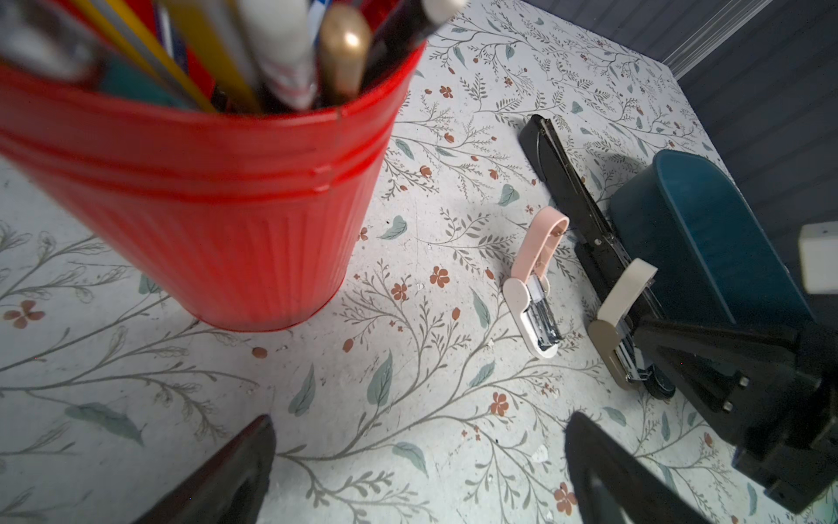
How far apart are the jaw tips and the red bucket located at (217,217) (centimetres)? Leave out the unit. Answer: 8.0
